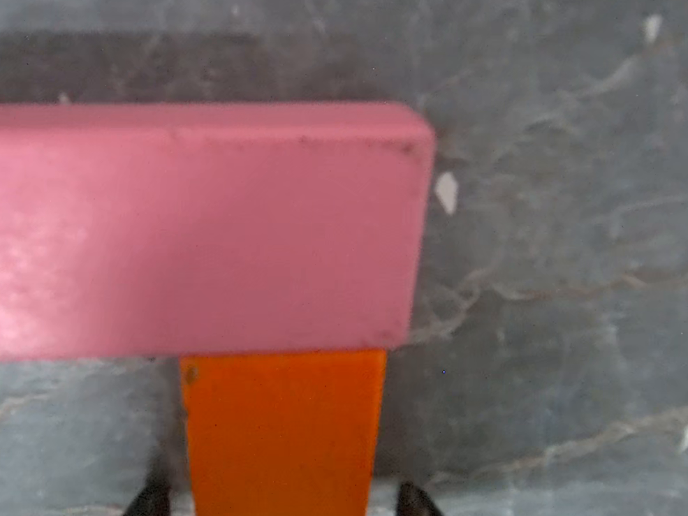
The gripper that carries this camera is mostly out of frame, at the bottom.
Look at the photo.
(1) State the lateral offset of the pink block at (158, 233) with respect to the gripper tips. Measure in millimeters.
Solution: left: 17 mm
